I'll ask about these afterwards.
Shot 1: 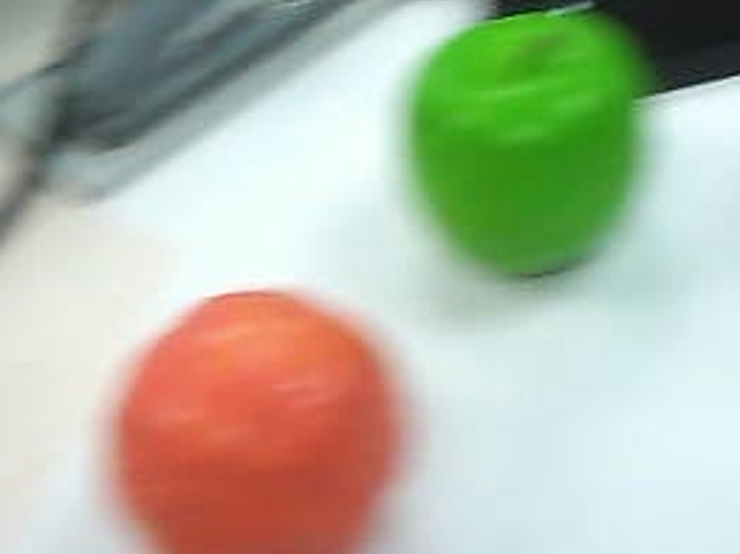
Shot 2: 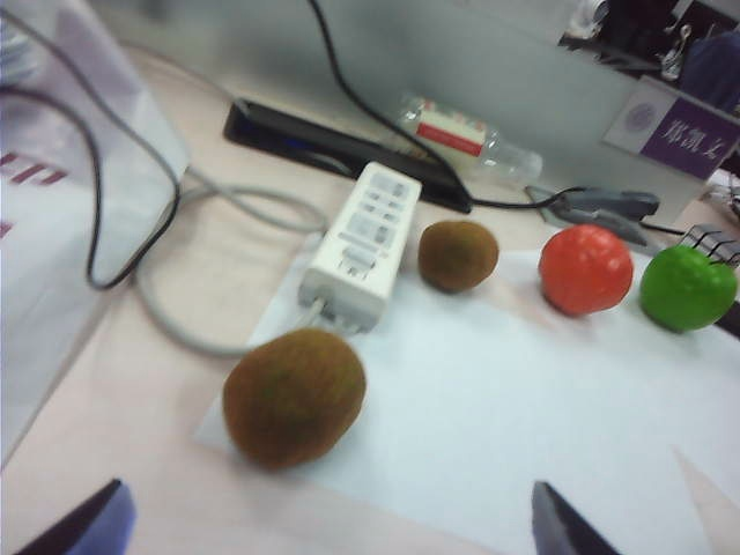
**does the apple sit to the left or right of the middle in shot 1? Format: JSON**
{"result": "right"}

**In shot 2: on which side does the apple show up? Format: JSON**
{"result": "right"}

